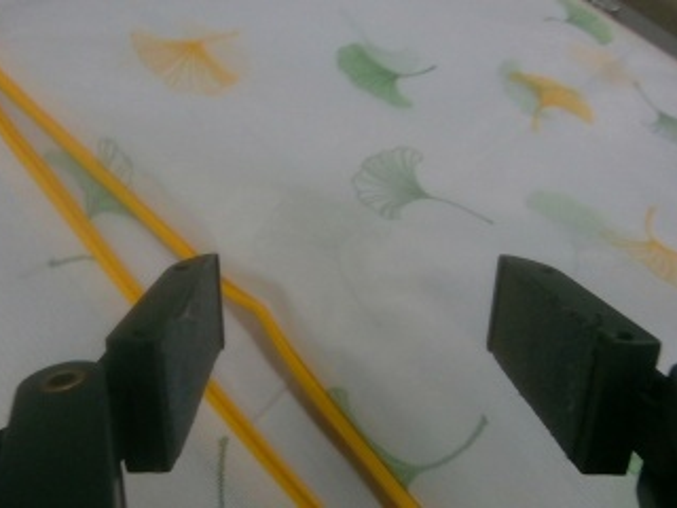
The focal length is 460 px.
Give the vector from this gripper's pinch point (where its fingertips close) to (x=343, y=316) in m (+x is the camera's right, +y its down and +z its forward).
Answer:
(-0.001, 0.013, 0.049)

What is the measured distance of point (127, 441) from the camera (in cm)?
6.7

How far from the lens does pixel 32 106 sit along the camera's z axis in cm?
17.3

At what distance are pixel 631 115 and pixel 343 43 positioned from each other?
0.19m

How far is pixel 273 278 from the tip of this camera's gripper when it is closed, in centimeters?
5.5

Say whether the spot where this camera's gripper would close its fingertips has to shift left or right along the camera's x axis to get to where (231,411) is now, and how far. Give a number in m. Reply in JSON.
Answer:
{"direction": "left", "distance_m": 0.034}

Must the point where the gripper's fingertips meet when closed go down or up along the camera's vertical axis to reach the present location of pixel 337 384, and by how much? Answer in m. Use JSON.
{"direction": "down", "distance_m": 0.033}

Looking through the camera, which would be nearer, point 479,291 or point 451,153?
point 479,291

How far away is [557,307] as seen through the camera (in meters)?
0.08

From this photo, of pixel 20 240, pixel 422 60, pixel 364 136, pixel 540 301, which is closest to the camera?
pixel 540 301

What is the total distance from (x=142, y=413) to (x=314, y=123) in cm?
17.0

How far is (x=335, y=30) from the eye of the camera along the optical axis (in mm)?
262

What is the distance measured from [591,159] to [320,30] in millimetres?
166

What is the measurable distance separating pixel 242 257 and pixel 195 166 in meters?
0.05

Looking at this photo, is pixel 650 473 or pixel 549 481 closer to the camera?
pixel 650 473

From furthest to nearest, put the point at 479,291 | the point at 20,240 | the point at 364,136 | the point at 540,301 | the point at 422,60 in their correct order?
the point at 422,60, the point at 364,136, the point at 479,291, the point at 20,240, the point at 540,301

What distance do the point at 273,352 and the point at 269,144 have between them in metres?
0.09

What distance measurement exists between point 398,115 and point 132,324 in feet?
0.64

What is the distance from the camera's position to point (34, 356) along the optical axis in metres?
0.13

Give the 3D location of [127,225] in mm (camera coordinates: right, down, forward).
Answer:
(-74, -10, 157)

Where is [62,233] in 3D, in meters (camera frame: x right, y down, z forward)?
(-0.094, -0.007, 0.150)

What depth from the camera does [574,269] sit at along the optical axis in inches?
8.16

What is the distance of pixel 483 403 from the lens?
0.16 meters

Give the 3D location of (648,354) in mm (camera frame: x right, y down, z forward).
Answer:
(46, 15, 71)

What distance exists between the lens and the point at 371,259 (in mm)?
179

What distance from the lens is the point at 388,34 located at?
10.82 inches

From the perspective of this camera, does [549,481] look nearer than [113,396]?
No
